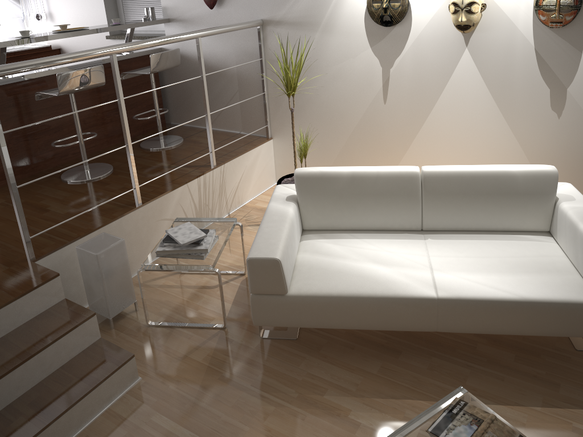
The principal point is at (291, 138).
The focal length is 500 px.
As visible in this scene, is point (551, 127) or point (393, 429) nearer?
point (393, 429)

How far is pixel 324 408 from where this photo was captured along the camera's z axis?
221 centimetres

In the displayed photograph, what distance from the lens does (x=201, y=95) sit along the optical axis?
484 cm

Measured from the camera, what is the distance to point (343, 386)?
7.60 feet

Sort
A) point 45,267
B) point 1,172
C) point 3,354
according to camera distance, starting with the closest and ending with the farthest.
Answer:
point 3,354 < point 45,267 < point 1,172

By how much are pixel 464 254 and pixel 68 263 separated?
2215 mm

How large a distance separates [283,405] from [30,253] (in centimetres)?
156

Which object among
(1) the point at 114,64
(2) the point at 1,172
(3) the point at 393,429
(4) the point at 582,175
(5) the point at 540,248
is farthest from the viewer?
(2) the point at 1,172

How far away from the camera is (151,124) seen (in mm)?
4957

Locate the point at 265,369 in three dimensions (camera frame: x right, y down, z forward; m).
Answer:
(-0.13, 1.13, 2.45)

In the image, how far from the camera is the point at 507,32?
320 centimetres

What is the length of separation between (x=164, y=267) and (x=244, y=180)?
1616 millimetres

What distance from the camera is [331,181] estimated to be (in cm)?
289

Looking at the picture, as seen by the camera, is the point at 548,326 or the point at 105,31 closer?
the point at 548,326

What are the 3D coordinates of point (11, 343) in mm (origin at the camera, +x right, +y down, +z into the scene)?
(-1288, 945, 2296)

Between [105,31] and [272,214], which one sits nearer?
[272,214]

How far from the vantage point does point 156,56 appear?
4.12 metres

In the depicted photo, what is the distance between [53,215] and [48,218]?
0.12ft

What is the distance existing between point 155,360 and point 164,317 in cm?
34

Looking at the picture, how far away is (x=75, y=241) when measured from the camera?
2914 millimetres

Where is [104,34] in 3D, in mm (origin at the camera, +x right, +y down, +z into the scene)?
(-2006, -1120, 5347)

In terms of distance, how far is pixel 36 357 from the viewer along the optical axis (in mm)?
2235

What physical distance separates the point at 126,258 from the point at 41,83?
1894 mm
